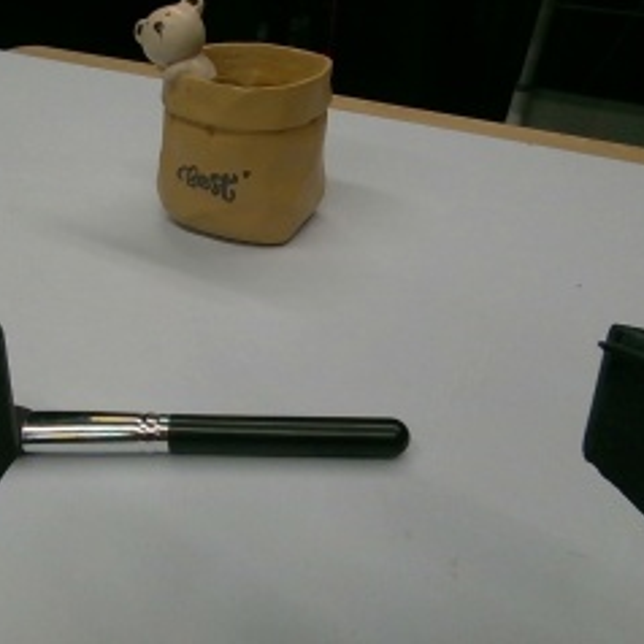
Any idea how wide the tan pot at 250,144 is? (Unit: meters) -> 0.074 m wide.
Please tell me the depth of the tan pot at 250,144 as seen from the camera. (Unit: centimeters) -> About 25.4 cm.
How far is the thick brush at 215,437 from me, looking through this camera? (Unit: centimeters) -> The thick brush at 215,437 sits about 17.9 cm away.
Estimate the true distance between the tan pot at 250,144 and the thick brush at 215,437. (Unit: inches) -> Estimated: 5.3 in.
